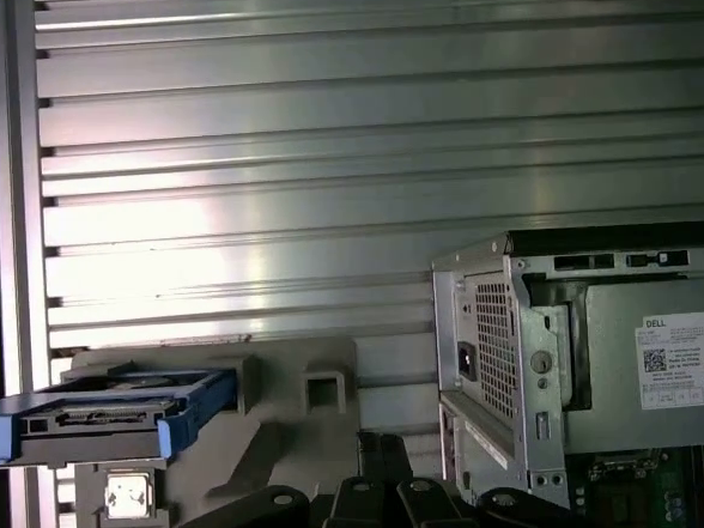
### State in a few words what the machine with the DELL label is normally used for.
running computer programs

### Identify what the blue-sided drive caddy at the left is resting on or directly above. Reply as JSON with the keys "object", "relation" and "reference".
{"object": "blue-sided drive caddy", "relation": "on", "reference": "grey holder"}

### how far is the surface at column 151, row 368 from the surface at column 219, row 201 in real life
Round it.
14 cm.

### What's the straight distance from the disk near column 95, row 417 over to the surface at column 480, row 99? Round it.
34 cm.

### Which is the far one, the disk near column 95, row 417 or the surface at column 151, row 368?
The surface at column 151, row 368.

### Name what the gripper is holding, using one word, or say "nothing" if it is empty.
nothing

